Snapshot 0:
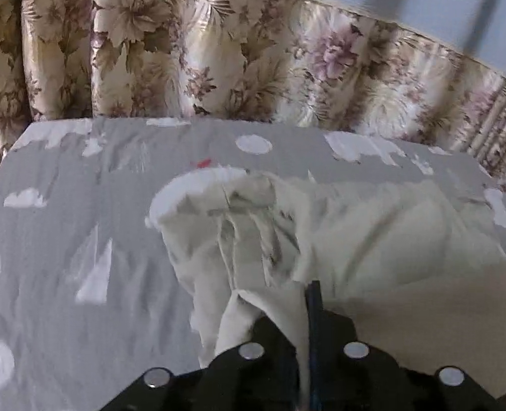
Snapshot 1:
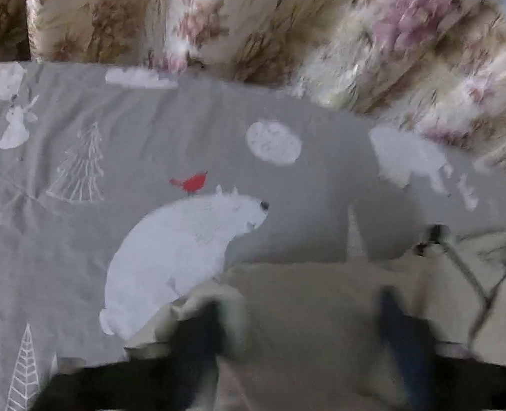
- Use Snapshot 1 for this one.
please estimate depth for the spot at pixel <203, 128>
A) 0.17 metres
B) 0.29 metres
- B) 0.29 metres
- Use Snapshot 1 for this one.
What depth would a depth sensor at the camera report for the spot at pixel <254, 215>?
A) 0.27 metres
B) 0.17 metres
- A) 0.27 metres
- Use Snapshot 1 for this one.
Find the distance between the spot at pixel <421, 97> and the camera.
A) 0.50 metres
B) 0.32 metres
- A) 0.50 metres
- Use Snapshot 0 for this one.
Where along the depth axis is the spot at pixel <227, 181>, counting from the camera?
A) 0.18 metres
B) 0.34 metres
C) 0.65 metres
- B) 0.34 metres
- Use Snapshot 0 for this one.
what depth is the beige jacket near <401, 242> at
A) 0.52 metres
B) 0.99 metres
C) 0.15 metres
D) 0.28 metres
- D) 0.28 metres
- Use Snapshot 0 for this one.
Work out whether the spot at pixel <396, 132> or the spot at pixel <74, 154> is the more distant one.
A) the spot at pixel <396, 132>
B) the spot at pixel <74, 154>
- A) the spot at pixel <396, 132>
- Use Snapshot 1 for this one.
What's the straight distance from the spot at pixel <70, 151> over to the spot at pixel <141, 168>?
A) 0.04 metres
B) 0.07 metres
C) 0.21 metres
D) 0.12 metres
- B) 0.07 metres
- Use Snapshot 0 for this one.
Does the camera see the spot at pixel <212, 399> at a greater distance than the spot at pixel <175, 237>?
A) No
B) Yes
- A) No
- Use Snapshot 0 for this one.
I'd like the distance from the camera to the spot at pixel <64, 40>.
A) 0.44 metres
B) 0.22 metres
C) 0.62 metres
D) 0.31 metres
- A) 0.44 metres
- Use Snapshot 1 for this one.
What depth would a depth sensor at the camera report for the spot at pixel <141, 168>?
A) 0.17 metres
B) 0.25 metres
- B) 0.25 metres
